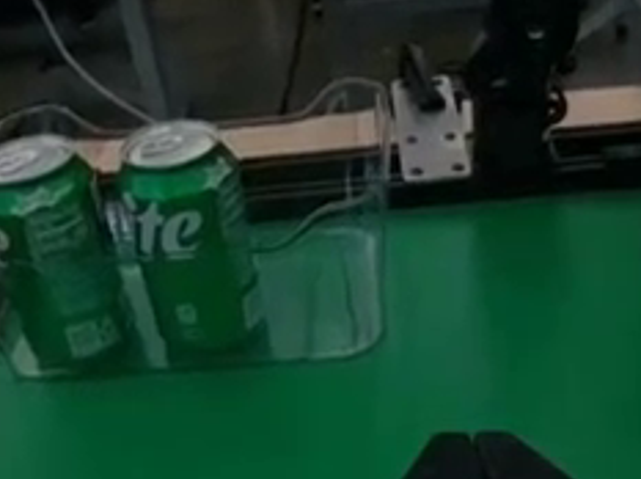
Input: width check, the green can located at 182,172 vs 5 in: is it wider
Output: No
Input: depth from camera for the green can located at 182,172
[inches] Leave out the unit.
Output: 18.0
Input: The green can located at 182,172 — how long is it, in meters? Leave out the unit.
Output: 0.131
